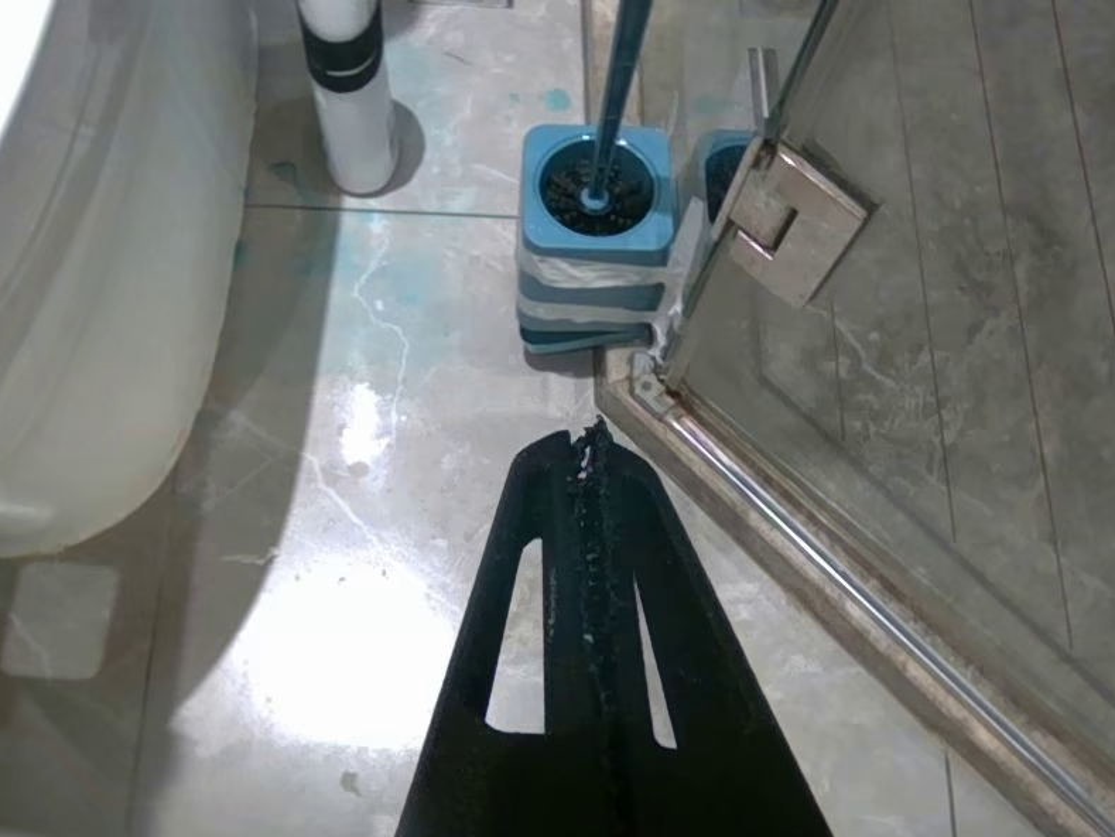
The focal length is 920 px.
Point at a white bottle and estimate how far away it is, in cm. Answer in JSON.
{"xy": [345, 44], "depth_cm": 62.0}
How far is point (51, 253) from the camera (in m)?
0.328
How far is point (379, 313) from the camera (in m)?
0.745
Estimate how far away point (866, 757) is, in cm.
63.3
